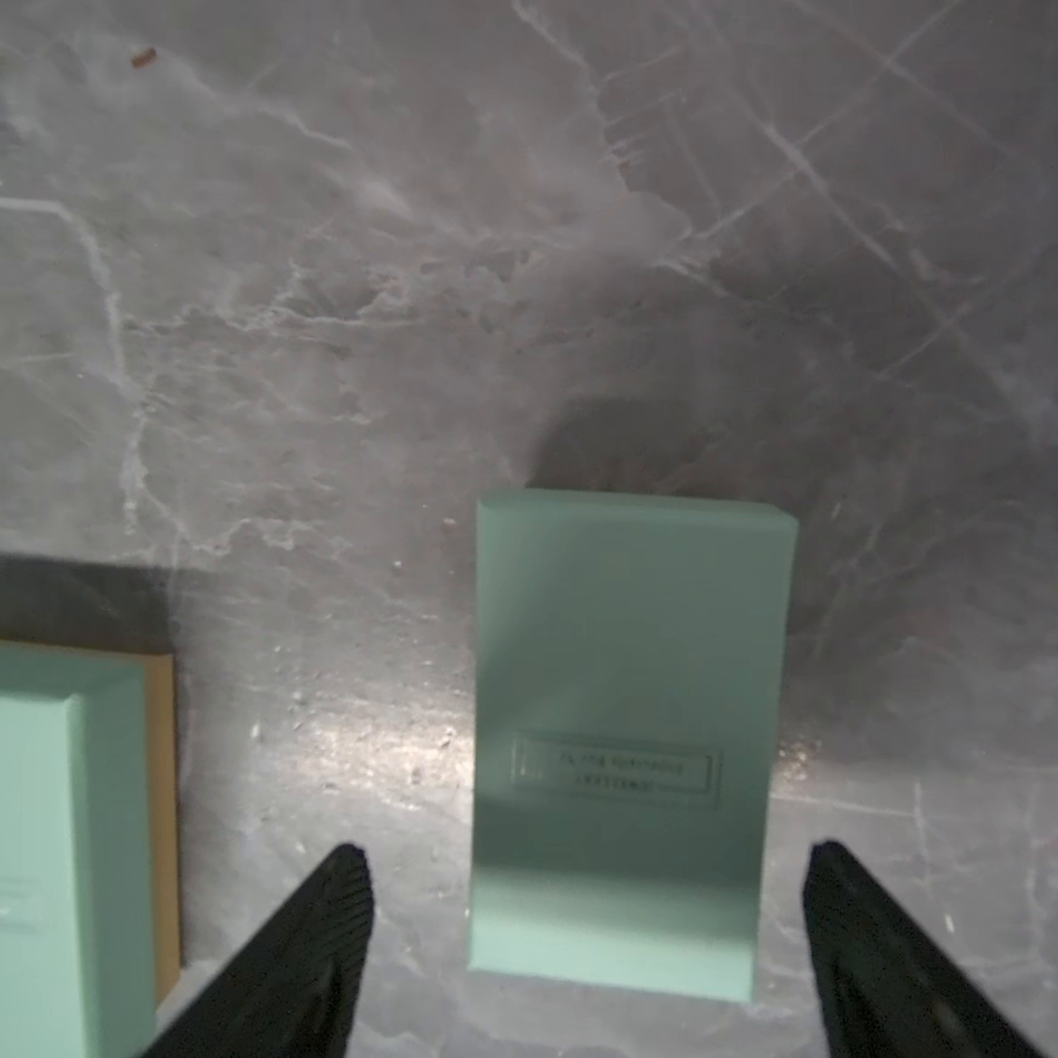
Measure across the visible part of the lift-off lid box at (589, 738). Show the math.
Physical size ≈ 4.8 cm
Edge pixels: (475, 728), (774, 756)
Size in pixels = sqrt((774 - 475)^2 + (756 - 728)^2) = 300 px
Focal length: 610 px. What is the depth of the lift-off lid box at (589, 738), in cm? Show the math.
Depth = focal length * physical size / size in pixels = 610 * 4.8 / 300 = 9.8 cm
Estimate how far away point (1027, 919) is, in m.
0.129
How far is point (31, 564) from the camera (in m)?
0.135
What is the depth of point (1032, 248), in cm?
11.1
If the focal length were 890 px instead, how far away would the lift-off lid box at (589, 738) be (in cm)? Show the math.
Depth = focal length * physical size / size in pixels = 890 * 4.8 / 300 = 14.2 cm
